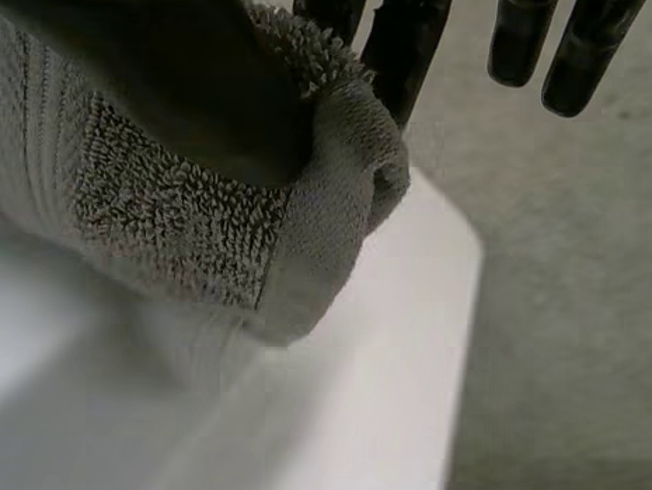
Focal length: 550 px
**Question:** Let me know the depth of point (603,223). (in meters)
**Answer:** 0.628m

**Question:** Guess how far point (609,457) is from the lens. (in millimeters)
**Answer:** 741mm

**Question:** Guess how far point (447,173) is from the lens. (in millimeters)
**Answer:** 664mm

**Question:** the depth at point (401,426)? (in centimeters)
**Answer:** 32.8cm

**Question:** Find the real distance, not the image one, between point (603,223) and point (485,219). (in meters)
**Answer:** 0.134m

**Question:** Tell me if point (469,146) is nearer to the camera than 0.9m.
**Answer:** yes

